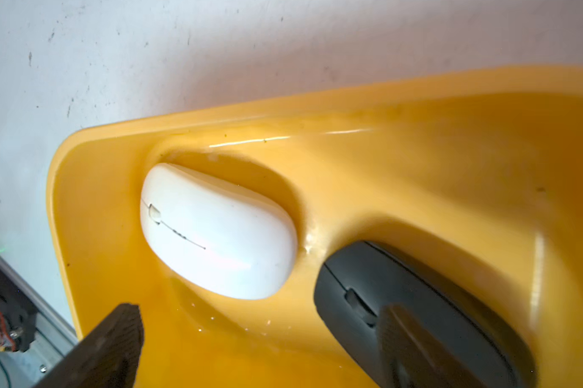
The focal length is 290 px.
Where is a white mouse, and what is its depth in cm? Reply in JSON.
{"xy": [217, 230], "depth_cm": 15.3}
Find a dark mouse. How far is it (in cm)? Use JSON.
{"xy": [369, 278], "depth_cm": 13.8}
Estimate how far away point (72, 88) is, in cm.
22.4
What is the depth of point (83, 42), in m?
0.21
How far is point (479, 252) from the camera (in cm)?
13.1
